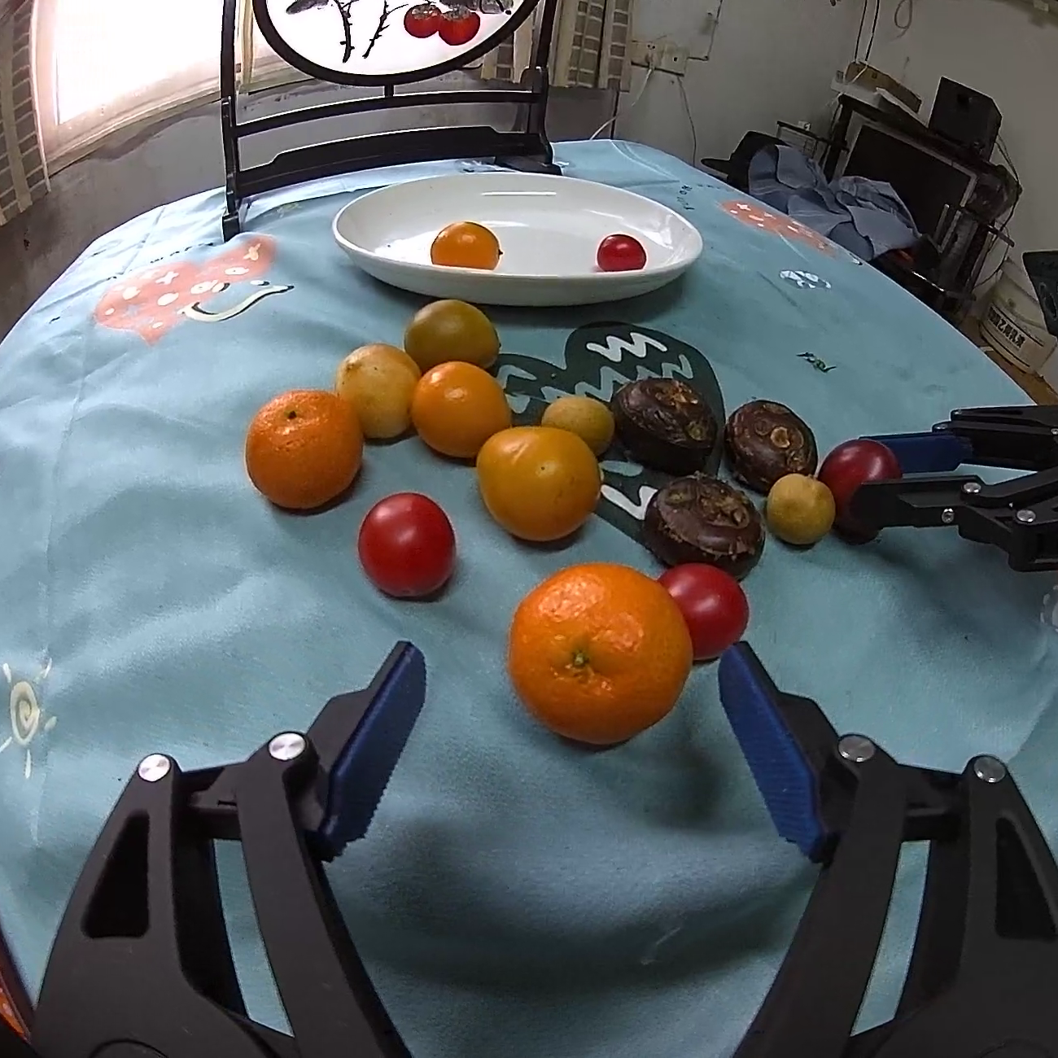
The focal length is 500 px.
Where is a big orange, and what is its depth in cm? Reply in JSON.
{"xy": [600, 648], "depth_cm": 10.6}
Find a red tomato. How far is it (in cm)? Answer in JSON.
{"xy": [405, 538], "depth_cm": 13.6}
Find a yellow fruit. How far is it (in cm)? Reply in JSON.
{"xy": [378, 376], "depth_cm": 17.1}
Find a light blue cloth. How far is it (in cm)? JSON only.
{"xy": [545, 898], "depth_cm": 9.4}
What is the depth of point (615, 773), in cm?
12.1
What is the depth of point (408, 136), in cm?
40.4
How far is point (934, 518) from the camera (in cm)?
14.6
